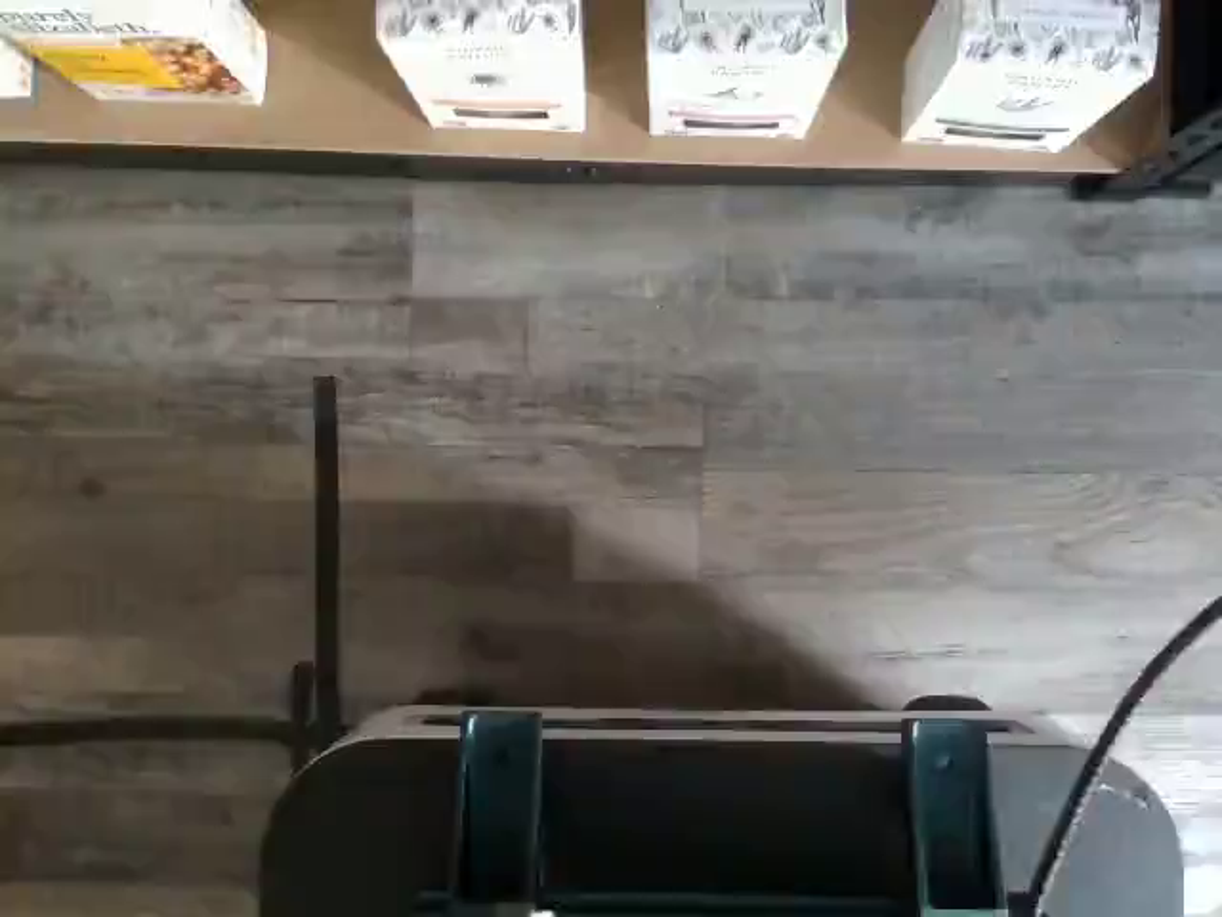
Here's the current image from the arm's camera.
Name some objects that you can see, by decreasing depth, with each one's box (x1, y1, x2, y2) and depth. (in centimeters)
- yellow and white box: [0, 0, 267, 105], 80.3 cm
- white box: [376, 0, 586, 132], 75.8 cm
- white box: [647, 0, 848, 138], 72.9 cm
- white box: [901, 0, 1159, 151], 71.9 cm

